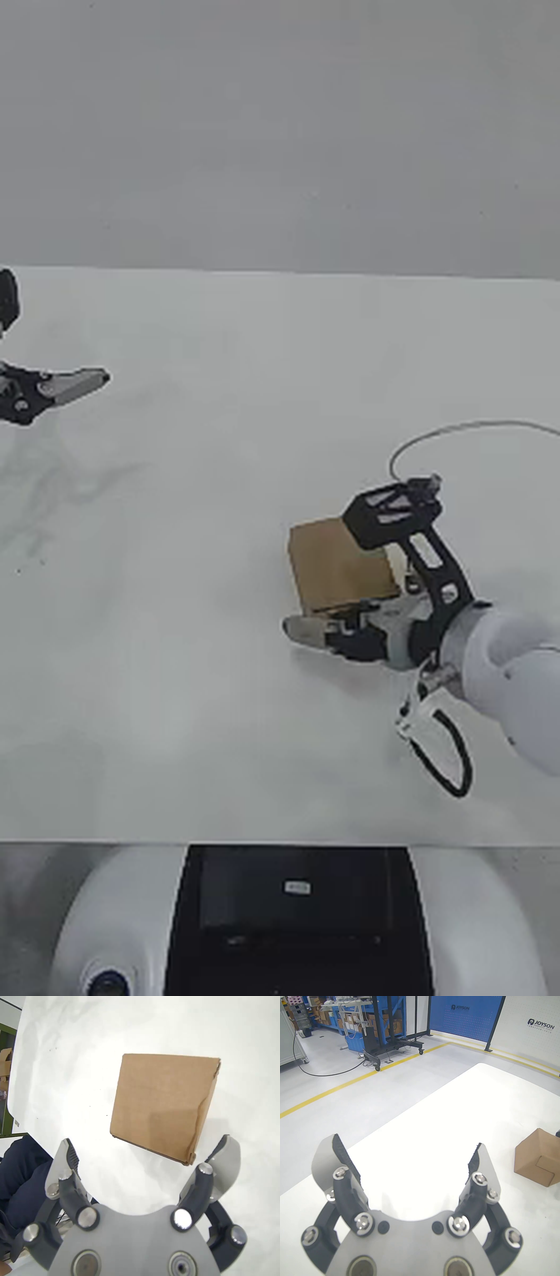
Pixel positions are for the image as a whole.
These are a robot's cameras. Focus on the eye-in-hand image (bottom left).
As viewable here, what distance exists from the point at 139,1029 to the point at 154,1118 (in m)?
0.17

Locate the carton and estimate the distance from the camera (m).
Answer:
[159, 1101], 0.106 m

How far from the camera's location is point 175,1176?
7.66 inches

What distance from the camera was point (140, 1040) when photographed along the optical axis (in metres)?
0.18

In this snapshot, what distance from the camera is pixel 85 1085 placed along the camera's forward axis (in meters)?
0.24

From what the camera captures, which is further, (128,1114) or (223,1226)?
(128,1114)

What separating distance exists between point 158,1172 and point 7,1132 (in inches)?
37.38

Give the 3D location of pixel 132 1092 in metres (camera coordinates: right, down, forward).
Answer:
(-0.007, -0.040, 0.114)

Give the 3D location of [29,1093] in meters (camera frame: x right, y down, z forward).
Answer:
(-0.298, -0.114, 0.318)

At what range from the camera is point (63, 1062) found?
252 millimetres

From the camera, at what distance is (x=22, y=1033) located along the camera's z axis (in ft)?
0.99

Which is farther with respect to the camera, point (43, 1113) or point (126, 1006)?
point (43, 1113)

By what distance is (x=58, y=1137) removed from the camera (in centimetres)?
29.6

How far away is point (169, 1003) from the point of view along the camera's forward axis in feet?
0.52

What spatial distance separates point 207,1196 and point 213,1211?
0.076 feet

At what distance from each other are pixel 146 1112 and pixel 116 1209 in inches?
9.07

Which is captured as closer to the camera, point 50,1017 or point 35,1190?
point 50,1017

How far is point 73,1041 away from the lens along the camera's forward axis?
0.766 feet
